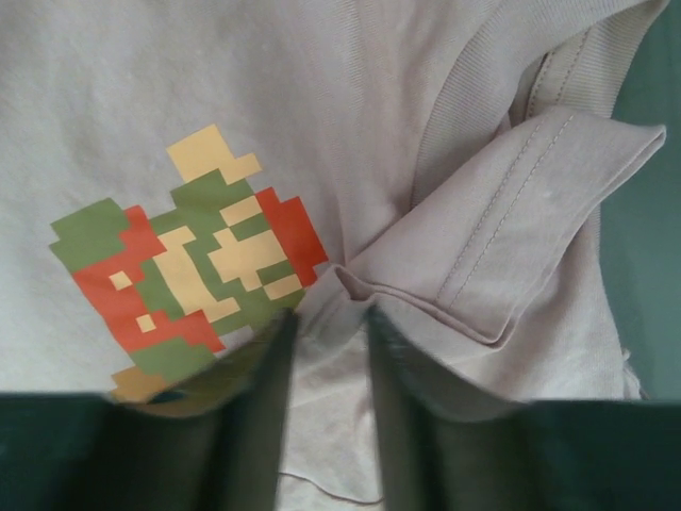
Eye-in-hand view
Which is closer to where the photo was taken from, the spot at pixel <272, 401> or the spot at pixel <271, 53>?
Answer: the spot at pixel <272, 401>
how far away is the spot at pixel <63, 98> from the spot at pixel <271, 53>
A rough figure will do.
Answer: 74 millimeters
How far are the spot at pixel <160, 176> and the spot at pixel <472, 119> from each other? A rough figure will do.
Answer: 110 millimeters
